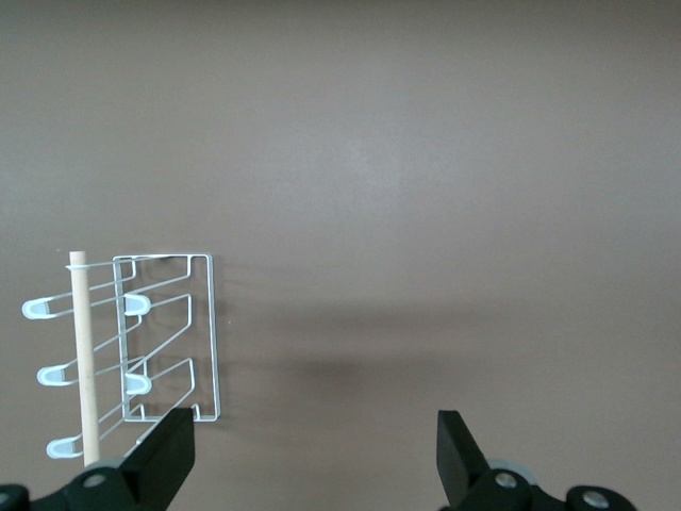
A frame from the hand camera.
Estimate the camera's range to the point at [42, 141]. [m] Looks like 0.541 m.
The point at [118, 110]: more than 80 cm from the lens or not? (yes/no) No
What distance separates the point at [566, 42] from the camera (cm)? Depth: 49.2 cm.
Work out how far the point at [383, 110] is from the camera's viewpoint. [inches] I'd estimate 20.1 in.
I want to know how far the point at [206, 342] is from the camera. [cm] Estimated at 55.4 cm.
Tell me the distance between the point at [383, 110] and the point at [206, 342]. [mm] 380 mm or so.
